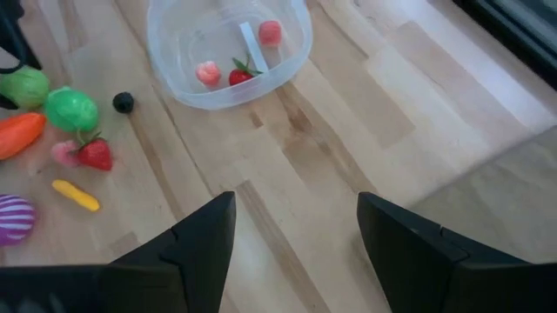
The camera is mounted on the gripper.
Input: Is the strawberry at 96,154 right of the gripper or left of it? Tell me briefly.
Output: Looks like left.
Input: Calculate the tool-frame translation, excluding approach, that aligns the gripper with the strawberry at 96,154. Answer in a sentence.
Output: Shift 20 cm left and 5 cm down.
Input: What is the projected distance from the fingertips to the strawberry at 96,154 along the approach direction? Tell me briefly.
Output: 19 cm ahead.
